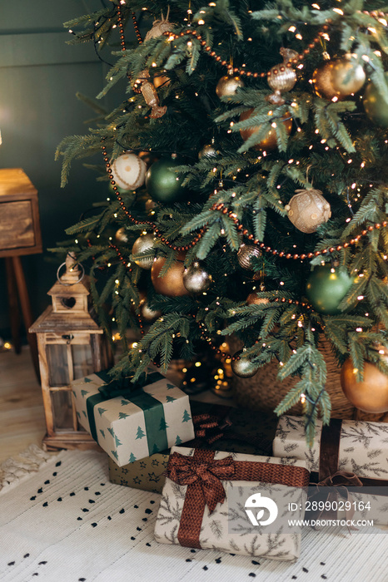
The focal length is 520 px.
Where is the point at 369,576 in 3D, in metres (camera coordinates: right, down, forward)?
(0.34, 0.55, 1.00)

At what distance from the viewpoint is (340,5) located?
3.08 ft

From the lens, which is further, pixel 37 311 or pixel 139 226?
pixel 37 311

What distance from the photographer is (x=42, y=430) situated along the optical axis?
1.48 meters

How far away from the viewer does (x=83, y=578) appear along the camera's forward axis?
1.01 meters

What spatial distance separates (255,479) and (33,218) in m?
0.91

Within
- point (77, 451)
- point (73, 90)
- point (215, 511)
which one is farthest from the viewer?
point (73, 90)

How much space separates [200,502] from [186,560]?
12cm

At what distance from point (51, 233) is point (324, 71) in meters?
1.19

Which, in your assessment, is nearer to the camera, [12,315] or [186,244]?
[186,244]

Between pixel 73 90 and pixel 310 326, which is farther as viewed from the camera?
pixel 73 90

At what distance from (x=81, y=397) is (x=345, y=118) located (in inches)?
34.1

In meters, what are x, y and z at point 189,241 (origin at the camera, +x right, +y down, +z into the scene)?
(-0.01, -0.11, 1.19)

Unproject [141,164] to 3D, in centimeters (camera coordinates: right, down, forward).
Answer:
(-13, -31, 127)

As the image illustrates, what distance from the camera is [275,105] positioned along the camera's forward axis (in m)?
0.91

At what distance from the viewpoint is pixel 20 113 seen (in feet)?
5.64

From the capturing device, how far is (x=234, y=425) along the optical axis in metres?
1.28

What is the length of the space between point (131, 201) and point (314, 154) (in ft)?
1.85

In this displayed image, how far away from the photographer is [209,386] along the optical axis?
1620 millimetres

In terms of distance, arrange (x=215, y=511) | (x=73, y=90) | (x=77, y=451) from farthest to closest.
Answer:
(x=73, y=90) → (x=77, y=451) → (x=215, y=511)

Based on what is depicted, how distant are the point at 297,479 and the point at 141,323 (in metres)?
0.59

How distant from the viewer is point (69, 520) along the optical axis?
1.16 metres

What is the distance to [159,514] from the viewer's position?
106 centimetres
